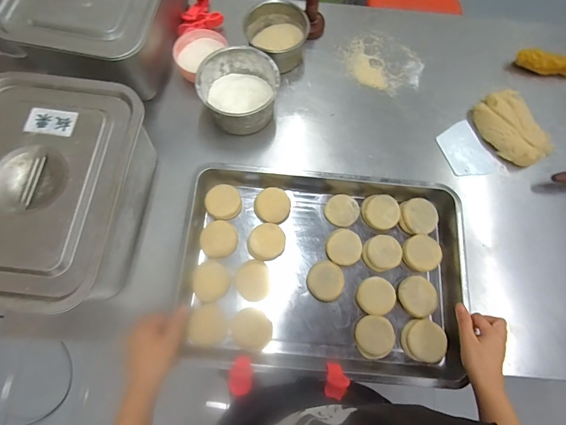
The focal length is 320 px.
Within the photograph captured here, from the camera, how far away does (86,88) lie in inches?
20.67

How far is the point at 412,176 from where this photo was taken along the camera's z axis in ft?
2.157

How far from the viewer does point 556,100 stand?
0.717 metres

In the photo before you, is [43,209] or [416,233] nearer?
[43,209]

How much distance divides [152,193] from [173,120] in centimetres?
16.6

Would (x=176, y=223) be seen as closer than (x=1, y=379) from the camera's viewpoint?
Yes

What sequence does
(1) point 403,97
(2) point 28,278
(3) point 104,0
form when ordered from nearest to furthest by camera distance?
(2) point 28,278, (3) point 104,0, (1) point 403,97

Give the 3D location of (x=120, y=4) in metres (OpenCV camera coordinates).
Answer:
(-0.287, -0.368, 0.573)

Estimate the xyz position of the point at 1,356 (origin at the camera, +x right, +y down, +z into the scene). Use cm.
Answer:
(-105.1, 53.8, 121.0)

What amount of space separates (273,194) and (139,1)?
1.360 ft

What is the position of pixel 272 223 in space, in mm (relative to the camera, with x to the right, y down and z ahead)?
(-20, 21, 596)

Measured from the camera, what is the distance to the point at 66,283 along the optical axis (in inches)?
17.22

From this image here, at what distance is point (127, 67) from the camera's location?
0.611 m

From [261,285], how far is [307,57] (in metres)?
0.507

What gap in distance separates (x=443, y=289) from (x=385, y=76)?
464 millimetres

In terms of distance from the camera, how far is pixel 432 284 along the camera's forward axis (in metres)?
0.599

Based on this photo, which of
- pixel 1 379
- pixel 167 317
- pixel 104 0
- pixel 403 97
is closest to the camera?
pixel 167 317

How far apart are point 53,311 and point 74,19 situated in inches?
19.10

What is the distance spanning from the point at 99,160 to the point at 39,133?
0.104m

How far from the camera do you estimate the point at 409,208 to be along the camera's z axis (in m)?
0.604

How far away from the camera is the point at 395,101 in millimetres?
695

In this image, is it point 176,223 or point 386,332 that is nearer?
point 386,332

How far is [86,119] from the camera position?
0.499 m
